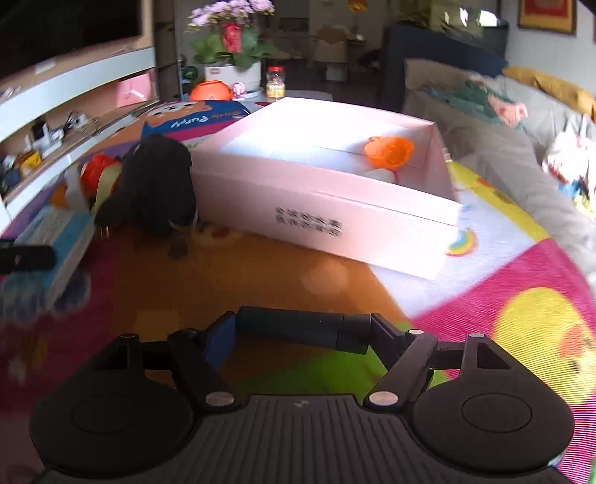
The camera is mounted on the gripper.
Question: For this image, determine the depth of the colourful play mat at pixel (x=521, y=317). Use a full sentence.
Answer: The distance between the lens and the colourful play mat at pixel (x=521, y=317) is 164 millimetres.

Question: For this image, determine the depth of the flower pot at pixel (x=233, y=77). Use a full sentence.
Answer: The distance between the lens and the flower pot at pixel (x=233, y=77) is 963 millimetres.

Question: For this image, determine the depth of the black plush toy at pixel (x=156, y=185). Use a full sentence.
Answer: The distance between the lens and the black plush toy at pixel (x=156, y=185) is 184 millimetres.

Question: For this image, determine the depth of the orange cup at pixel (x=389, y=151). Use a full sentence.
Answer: The distance between the lens and the orange cup at pixel (x=389, y=151) is 304 millimetres.

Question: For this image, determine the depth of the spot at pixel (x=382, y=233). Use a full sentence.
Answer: The distance between the lens and the spot at pixel (x=382, y=233) is 183 millimetres.

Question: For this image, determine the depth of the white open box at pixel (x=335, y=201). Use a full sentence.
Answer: The distance between the lens and the white open box at pixel (x=335, y=201) is 178 millimetres.

